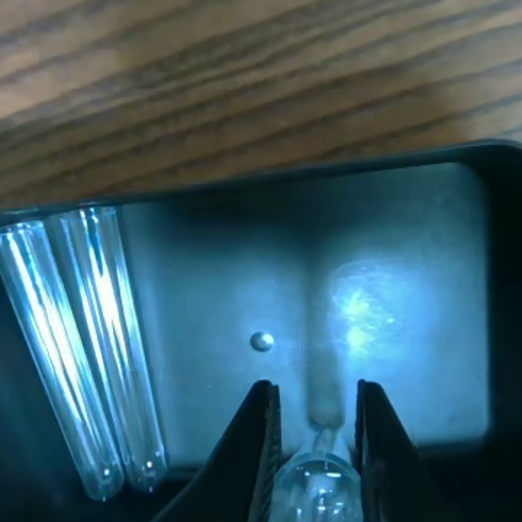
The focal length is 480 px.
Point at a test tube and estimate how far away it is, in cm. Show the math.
Position in the image: (21, 247)
Opposite edges: (38, 369), (84, 352)
Apparent span = √((84 - 38)² + (369 - 352)²) = 49 px
Actual span ≈ 1.7 cm
Distance from the camera = focal length · actual span / apparent span = 480 · 1.7 / 49 = 16.7 cm
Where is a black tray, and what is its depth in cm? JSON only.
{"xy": [419, 239], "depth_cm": 15.9}
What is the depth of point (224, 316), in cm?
17.0
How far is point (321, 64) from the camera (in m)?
0.144
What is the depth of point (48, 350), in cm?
16.7
